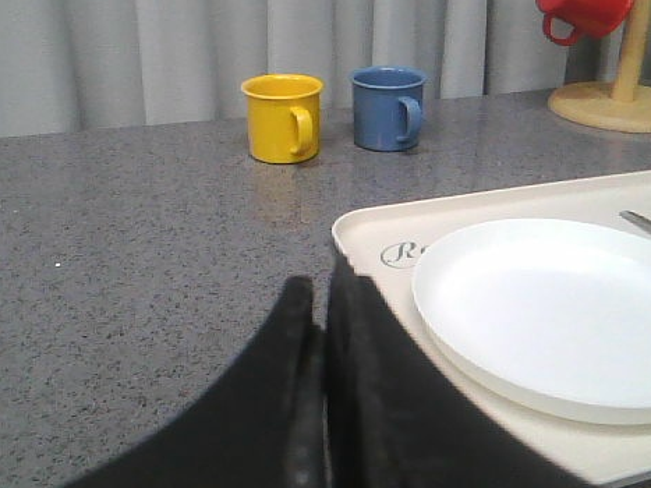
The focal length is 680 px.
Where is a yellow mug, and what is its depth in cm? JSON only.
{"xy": [283, 101], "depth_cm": 61.7}
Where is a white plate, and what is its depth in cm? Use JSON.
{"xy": [580, 321], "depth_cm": 40.3}
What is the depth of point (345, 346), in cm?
10.0
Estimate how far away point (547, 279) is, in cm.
44.4
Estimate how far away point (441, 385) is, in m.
0.083
